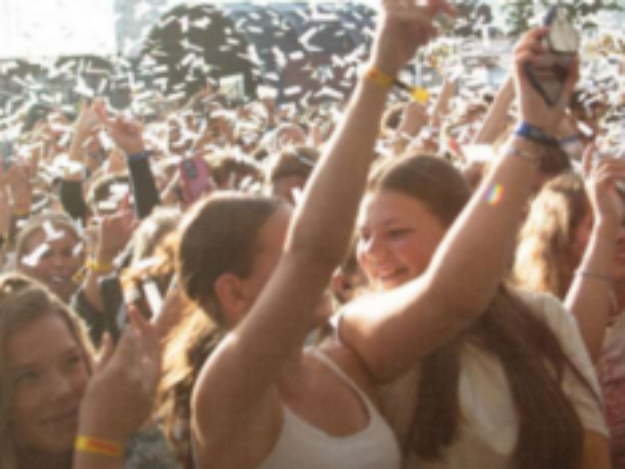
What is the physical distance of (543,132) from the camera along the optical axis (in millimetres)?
2368

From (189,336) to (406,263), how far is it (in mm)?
586

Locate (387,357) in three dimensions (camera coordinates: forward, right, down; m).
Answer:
(2.45, 0.17, 0.28)

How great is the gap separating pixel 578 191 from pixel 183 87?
1814cm

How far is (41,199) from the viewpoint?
285 inches

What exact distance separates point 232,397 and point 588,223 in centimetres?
222

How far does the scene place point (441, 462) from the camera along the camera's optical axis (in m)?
2.55

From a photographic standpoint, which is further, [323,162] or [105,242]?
[105,242]

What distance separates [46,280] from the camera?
5.22 meters

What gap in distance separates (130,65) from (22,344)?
2251 centimetres

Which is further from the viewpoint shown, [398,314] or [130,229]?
[130,229]

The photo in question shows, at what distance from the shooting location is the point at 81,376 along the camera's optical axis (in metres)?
2.74

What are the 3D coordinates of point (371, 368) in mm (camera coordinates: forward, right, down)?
(2512, 139, 315)

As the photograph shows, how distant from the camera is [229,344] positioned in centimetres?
206

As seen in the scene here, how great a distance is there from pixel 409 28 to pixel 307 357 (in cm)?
82

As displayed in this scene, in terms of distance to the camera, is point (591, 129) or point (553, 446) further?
point (591, 129)

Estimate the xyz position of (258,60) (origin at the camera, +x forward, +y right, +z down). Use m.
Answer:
(24.99, -1.31, -4.24)

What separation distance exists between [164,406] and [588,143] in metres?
3.65

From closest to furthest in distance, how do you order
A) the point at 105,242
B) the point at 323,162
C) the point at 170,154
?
the point at 323,162, the point at 105,242, the point at 170,154

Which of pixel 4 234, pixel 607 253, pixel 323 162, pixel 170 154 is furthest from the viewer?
pixel 170 154

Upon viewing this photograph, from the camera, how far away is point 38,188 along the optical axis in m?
7.57

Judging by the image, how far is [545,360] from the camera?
267 cm

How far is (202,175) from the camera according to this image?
6691 mm
